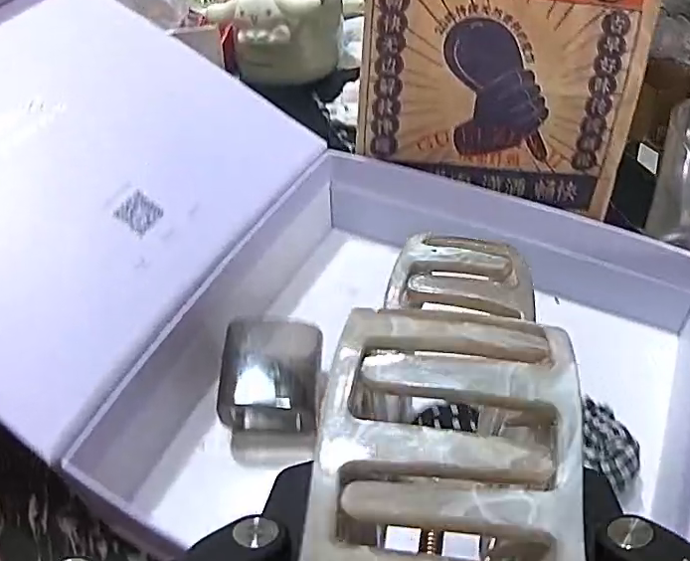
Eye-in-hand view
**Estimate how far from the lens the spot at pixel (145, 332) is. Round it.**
About 10 inches

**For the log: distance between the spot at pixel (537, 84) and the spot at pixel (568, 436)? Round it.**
About 10 inches

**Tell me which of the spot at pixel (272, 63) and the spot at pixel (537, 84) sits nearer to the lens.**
The spot at pixel (537, 84)

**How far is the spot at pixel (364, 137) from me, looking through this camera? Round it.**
About 13 inches

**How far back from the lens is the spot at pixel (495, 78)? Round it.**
About 12 inches

